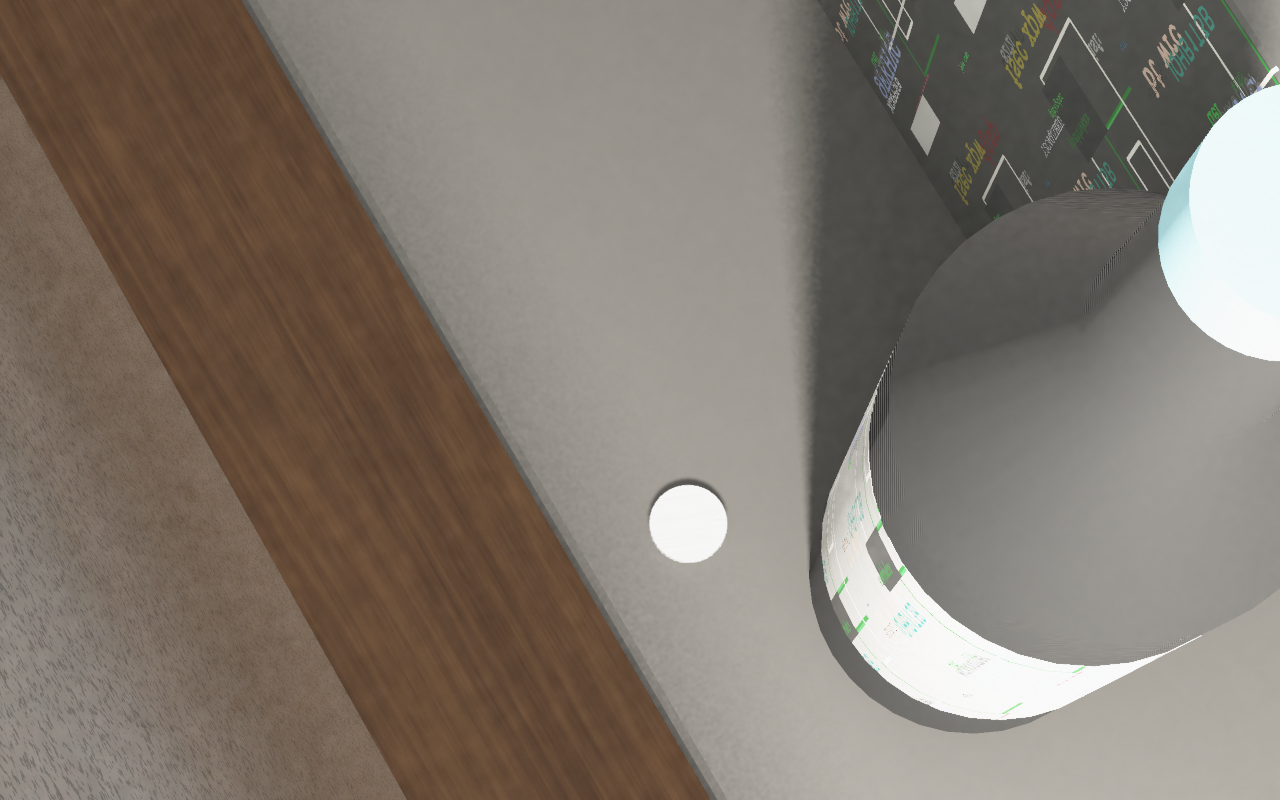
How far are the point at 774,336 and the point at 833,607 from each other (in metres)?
0.08

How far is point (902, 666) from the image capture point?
19.57 inches

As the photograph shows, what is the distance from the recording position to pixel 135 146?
1.33 m

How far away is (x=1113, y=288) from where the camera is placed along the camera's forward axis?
1.057 ft

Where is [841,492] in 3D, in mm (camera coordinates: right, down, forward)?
(41, 19, 484)

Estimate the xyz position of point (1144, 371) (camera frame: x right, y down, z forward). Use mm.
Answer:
(67, -4, 319)

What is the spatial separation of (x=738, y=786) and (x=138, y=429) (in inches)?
17.05

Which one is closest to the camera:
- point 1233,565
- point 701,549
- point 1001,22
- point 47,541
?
point 1233,565

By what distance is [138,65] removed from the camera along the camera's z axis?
1345 millimetres

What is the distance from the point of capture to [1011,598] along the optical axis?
382 mm

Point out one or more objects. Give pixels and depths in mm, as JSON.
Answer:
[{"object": "bottle", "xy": [1068, 447], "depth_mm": 350}]

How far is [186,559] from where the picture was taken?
2.704ft

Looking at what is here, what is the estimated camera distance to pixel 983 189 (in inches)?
21.83

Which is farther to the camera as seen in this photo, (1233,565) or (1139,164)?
(1139,164)

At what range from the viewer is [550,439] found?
1.901ft

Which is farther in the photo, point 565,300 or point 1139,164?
point 565,300

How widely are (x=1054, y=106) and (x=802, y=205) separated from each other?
0.12m

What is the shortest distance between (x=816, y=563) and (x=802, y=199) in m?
0.10
